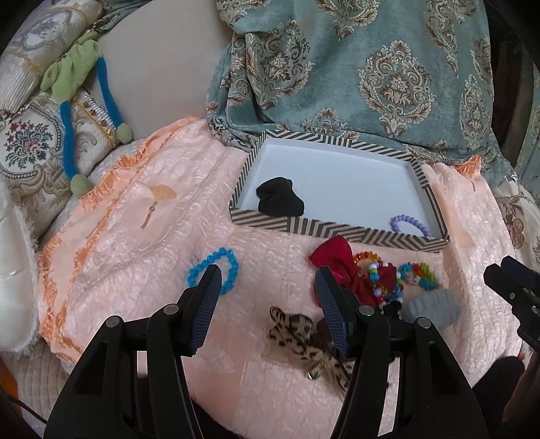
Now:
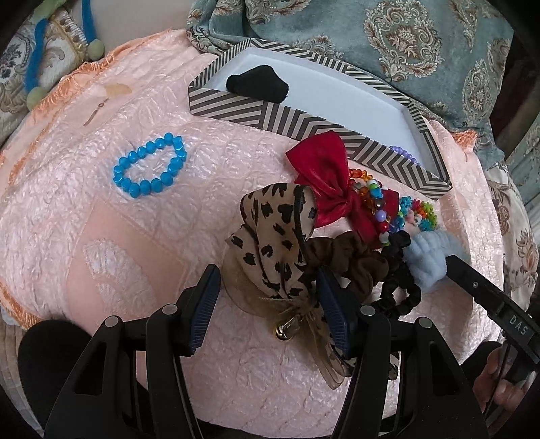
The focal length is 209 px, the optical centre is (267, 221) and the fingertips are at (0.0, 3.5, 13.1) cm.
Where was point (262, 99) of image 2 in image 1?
[286, 215]
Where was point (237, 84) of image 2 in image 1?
[266, 208]
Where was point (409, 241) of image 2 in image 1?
[400, 307]
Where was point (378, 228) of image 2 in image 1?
[377, 300]
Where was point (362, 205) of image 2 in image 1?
[365, 285]
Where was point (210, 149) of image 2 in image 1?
[254, 257]
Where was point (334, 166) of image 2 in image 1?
[343, 263]
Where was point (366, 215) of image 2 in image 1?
[368, 292]
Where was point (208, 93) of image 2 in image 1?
[245, 212]
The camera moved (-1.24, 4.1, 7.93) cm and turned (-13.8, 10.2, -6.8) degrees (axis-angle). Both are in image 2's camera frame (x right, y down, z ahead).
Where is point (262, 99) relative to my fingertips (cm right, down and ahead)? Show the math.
Match in image 1: (286, 215)
Lens distortion: too large to triangulate
Depth by eye ≈ 15.8 cm
Right of the camera ≈ -0.4 cm
Down from the camera ≈ -10.5 cm
From the fingertips = (right, down, depth) - fingertips = (-0.4, -10.5, 15.8) - (0.0, 3.5, 13.1) = (-0.4, -14.0, 2.7) cm
Between the fingers? no
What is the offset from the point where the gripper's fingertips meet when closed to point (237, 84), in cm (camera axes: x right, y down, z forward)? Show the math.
Match in image 1: (266, 208)
Lens distortion: too large to triangulate
Depth by eye ≈ 14.1 cm
Right of the camera ≈ -2.4 cm
Down from the camera ≈ -11.0 cm
From the fingertips = (right, down, depth) - fingertips = (-2.4, -11.0, 14.1) - (0.0, 3.5, 13.1) = (-2.4, -14.5, 1.0) cm
Between the fingers? no
